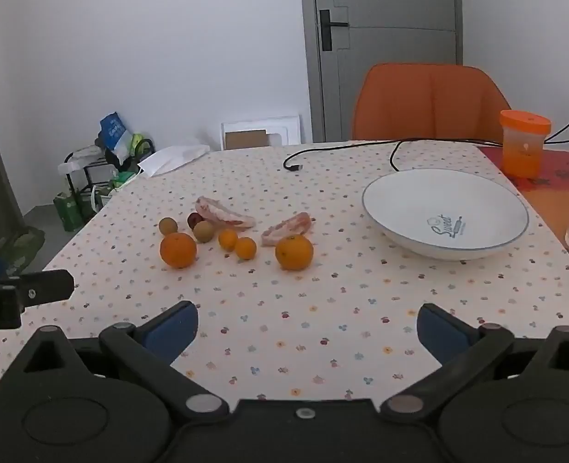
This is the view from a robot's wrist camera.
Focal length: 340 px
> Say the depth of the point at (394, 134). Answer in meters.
Approximately 0.839 m.
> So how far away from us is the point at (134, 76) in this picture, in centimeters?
That's 178.0 cm.
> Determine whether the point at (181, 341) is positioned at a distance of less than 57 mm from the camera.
no
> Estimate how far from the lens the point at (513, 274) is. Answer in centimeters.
It's 29.8 cm away.
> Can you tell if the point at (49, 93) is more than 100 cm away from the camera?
yes
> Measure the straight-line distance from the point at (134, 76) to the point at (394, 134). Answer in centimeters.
About 167.0 cm.
